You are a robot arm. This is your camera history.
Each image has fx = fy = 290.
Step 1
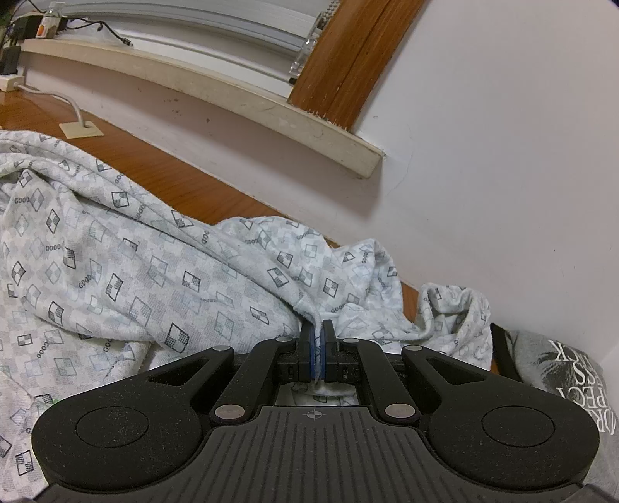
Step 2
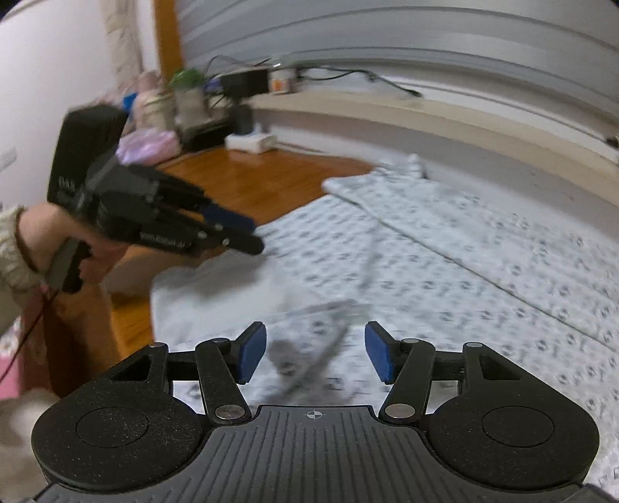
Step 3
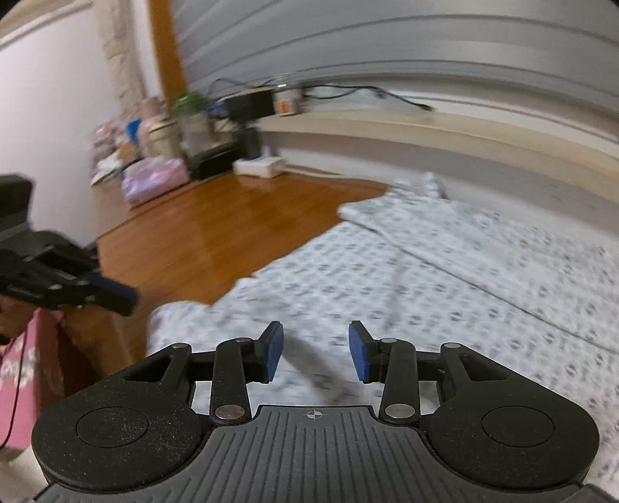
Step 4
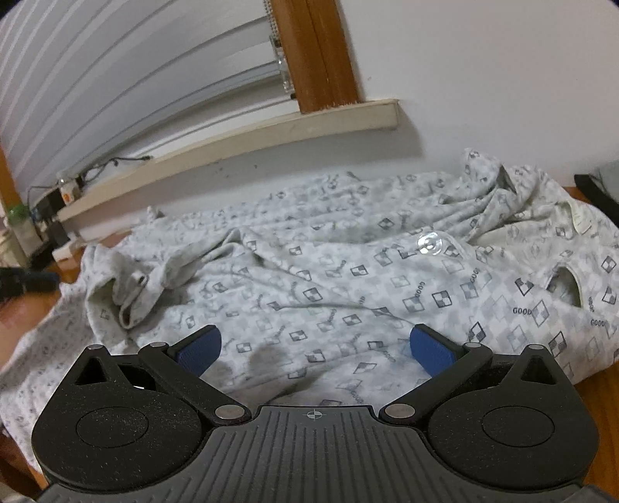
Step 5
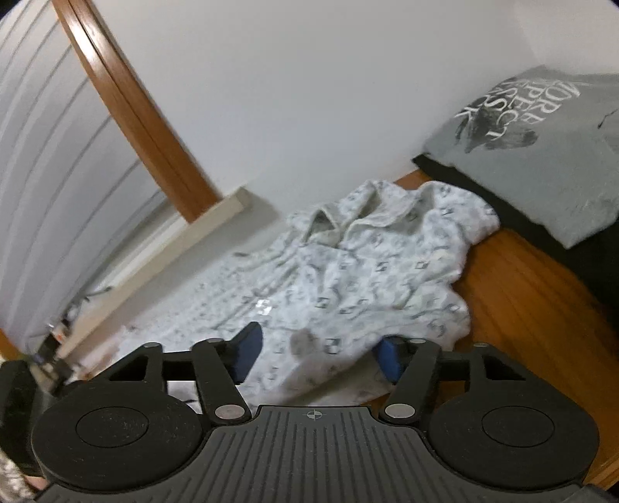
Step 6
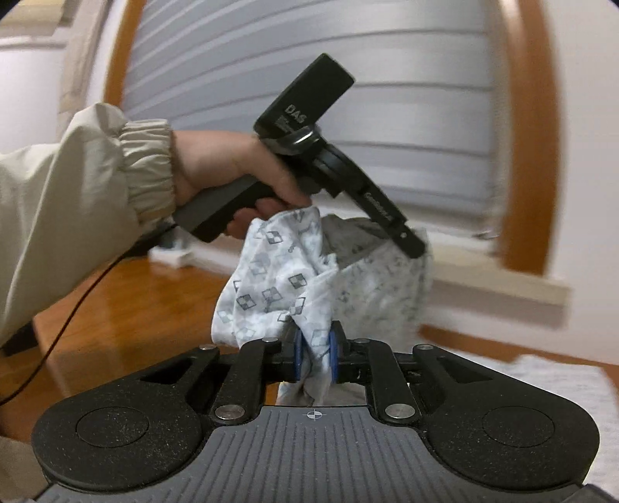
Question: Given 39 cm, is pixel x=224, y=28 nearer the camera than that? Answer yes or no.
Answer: No.

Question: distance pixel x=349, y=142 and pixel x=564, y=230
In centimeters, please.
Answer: About 38.8 cm.

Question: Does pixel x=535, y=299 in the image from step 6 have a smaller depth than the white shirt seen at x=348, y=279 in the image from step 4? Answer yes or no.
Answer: No.

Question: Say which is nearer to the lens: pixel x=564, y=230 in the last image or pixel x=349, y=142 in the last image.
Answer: Pixel x=564, y=230 in the last image.

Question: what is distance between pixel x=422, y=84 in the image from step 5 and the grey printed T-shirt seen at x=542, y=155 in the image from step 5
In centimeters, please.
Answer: About 24.8 cm.

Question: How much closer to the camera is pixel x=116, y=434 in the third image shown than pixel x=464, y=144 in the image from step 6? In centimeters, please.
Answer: 35.9 cm.

